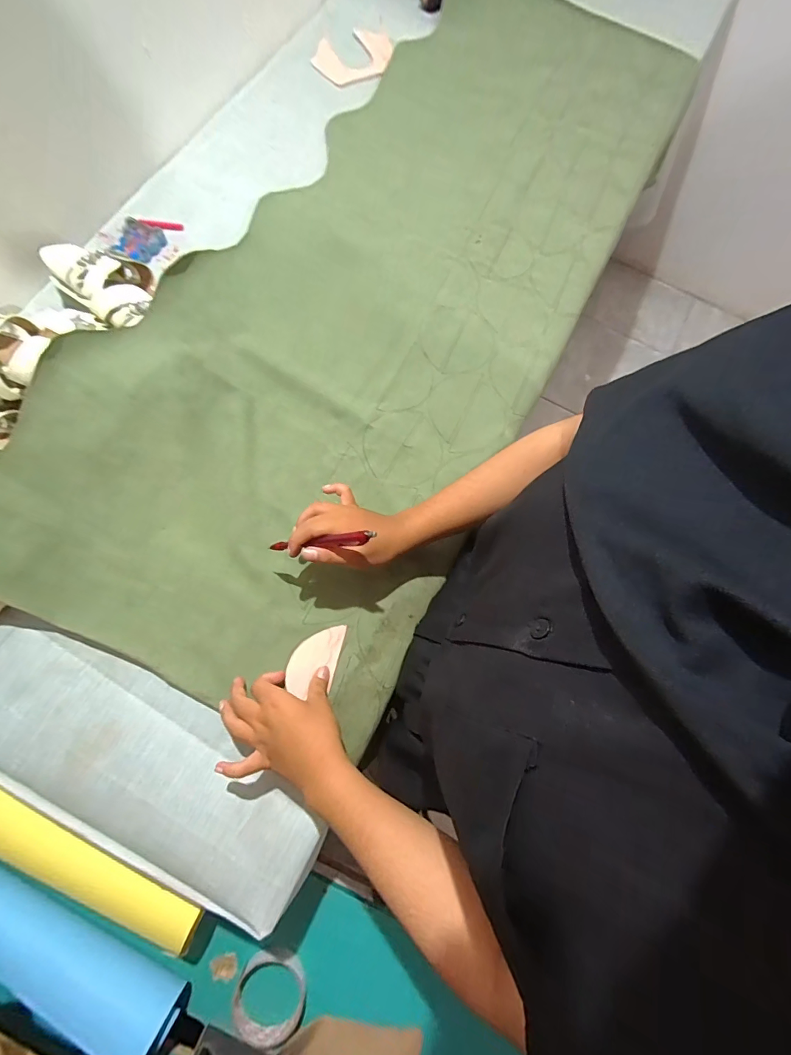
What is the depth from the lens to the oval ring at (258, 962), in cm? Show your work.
Edges: (269, 950), (269, 1053)
Actual size across the view ~ 12.2 cm
Apparent size = 1053 - 950 = 103 px
Focal length ~ 430 px
Distance from the camera = focal length * actual size / apparent size = 430 * 12.2 / 103 = 50.9 cm
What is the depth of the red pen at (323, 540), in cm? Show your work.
Edges: (269, 549), (373, 537)
Actual size across the view ~ 10.7 cm
Apparent size = sqrt((373 - 269)**2 + (549 - 537)**2) = 105 px
Distance from the camera = focal length * actual size / apparent size = 430 * 10.7 / 105 = 43.8 cm
